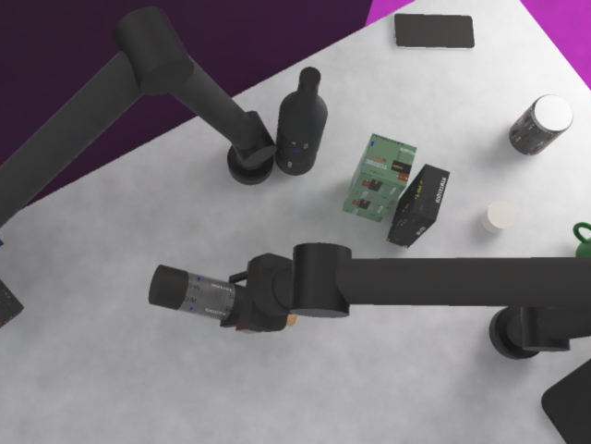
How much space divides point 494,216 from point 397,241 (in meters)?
0.178

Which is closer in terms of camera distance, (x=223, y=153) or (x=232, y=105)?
(x=232, y=105)

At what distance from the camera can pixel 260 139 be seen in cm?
103.3

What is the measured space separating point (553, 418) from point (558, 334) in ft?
0.718

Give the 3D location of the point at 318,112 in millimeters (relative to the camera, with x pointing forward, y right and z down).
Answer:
(975, 34, -165)

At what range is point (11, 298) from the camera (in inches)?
37.74

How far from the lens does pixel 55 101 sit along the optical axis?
1.409 meters

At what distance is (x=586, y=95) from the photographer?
126.3cm

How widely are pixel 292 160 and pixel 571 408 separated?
0.625 metres

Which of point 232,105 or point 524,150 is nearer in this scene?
point 232,105

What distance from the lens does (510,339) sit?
1.087 meters

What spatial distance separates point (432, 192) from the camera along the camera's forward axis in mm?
995

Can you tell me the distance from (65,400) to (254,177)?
1.586ft

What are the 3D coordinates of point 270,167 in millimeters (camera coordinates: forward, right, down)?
(1142, -45, -95)

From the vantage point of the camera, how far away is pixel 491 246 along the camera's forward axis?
1.167 m

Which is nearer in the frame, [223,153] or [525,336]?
[525,336]

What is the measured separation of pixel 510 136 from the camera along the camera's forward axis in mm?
1217
